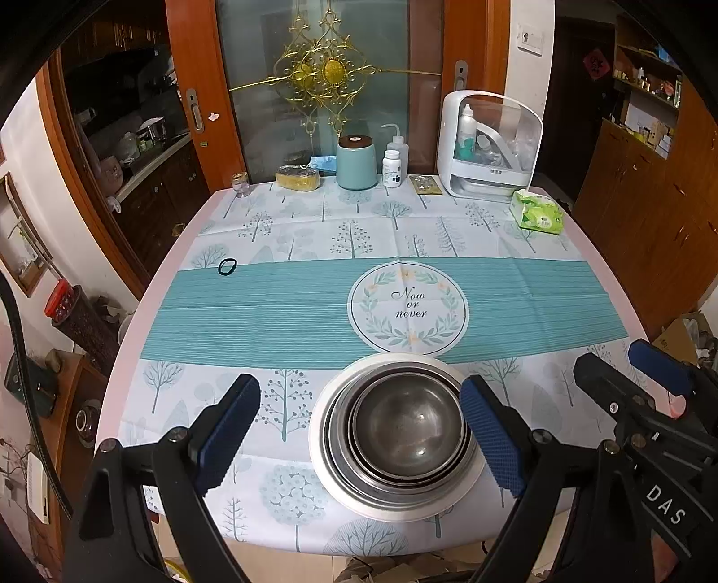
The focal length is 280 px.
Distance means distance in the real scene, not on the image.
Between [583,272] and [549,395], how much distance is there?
35.6 cm

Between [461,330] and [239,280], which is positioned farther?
[239,280]

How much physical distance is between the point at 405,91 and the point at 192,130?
663 millimetres

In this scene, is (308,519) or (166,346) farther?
(166,346)

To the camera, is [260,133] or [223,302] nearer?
[223,302]

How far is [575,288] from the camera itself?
1.496ft

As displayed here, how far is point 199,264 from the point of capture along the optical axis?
21.15 inches

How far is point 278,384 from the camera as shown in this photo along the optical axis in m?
0.37

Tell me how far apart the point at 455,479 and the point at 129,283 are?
152.7 centimetres

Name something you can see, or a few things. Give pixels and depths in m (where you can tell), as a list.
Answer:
- yellow packet (299, 177): 0.682 m
- teal canister (356, 164): 0.637 m
- white plate (453, 495): 0.248 m
- dark hair tie (228, 267)
- teal band (287, 310)
- tissue pack (536, 213): 0.552 m

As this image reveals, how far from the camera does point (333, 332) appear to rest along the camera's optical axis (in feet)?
1.37

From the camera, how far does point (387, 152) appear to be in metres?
0.64

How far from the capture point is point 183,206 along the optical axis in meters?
1.53

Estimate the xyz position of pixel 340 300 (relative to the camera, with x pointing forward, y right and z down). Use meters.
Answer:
(0.459, -0.027, -0.006)

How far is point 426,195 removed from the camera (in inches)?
26.48

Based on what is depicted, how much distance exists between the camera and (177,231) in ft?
4.75

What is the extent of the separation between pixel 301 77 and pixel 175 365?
29.55 inches

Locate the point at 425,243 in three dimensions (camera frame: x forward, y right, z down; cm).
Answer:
(54.5, 14.0, -12.4)
